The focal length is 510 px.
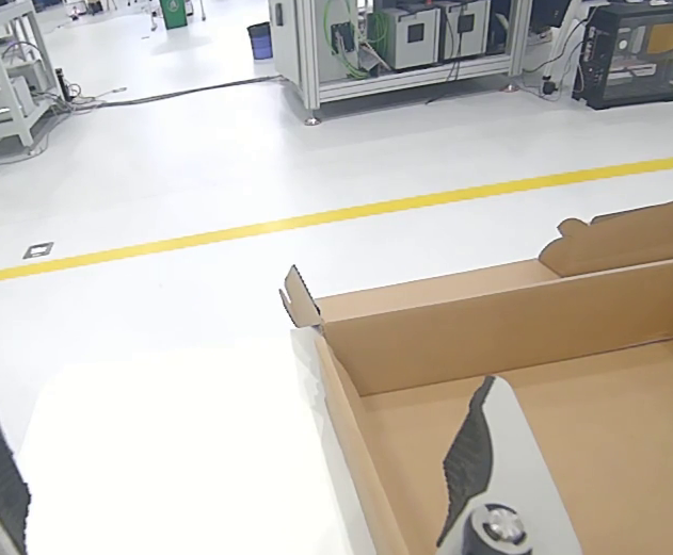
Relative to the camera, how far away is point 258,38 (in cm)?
446.1

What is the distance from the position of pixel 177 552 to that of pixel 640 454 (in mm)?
306

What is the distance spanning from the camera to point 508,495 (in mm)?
94

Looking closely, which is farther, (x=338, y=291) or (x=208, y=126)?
(x=208, y=126)

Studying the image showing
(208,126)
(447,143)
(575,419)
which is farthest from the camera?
(208,126)

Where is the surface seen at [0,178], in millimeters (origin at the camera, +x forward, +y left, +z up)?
(2840, 2011, 640)

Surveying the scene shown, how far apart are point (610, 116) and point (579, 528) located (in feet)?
9.443

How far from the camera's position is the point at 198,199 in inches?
94.07

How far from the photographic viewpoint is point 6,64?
120.56 inches

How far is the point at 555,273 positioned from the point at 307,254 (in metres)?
1.405

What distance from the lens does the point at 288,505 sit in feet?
1.076

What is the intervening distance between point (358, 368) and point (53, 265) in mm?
1995

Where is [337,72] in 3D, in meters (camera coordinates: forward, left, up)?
(3.080, 0.007, 1.131)

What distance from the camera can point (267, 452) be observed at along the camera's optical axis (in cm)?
36.5

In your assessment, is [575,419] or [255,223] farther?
[255,223]

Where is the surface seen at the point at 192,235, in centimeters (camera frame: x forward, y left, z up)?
(211.8, 59.3, 18.1)

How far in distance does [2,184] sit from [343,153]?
1.970m

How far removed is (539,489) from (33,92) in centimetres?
432.9

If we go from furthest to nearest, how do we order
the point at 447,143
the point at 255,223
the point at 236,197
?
the point at 447,143
the point at 236,197
the point at 255,223

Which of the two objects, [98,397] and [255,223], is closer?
[98,397]

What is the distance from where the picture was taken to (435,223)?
82.05 inches

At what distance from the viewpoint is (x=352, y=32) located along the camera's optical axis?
9.865 feet

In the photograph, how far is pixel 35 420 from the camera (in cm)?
38.5
